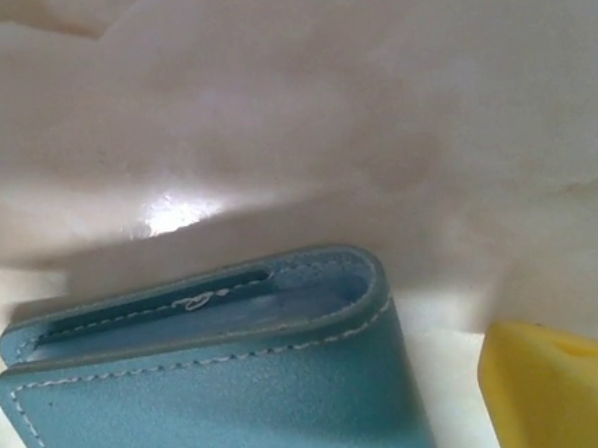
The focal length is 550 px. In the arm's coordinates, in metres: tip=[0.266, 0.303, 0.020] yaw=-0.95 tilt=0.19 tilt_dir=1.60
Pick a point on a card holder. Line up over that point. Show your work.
Card holder: pixel (218, 373)
Spot straight below the gripper: (221, 349)
Error right in the picture ~ 0.002 m
Error up in the picture ~ 0.002 m
Picture right, in the arm's axes = (cos(yaw), sin(yaw)) = (cos(-0.95), sin(-0.95)) = (0.582, -0.813)
Picture up, in the arm's axes = (-sin(yaw), cos(yaw)) = (0.813, 0.582)
Move = error right * picture right + error up * picture up = 0.002 * (0.582, -0.813) + 0.002 * (0.813, 0.582) = (0.003, 0.000) m
Goal = tip + move = (0.266, 0.303) + (0.003, 0.000) = (0.269, 0.303) m
Distance to move = sqrt(0.003**2 + 0.000**2) = 0.003 m
Already lined up (within 0.02 m)? 0.003 < 0.02, so yes
